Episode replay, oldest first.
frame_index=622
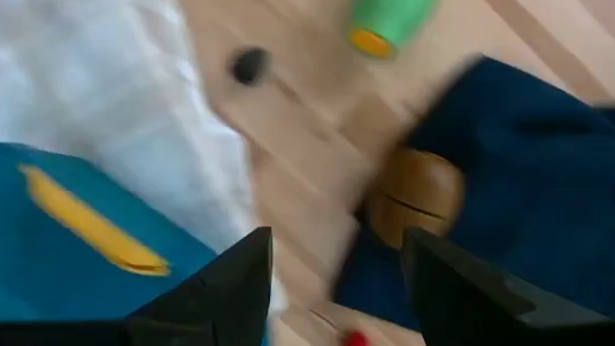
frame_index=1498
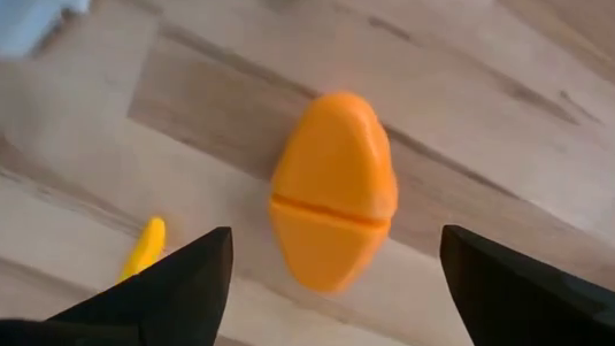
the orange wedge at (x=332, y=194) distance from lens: 12 cm.
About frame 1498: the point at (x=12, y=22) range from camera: 12 cm.
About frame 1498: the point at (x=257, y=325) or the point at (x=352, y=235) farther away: The point at (x=257, y=325).
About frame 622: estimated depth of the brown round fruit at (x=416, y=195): 23 cm.
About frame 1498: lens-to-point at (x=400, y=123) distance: 15 cm.
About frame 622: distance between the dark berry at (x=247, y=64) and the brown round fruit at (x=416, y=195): 14 cm.
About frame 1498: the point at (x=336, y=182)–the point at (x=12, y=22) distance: 12 cm.
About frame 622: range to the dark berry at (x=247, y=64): 25 cm.
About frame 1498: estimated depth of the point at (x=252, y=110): 14 cm.
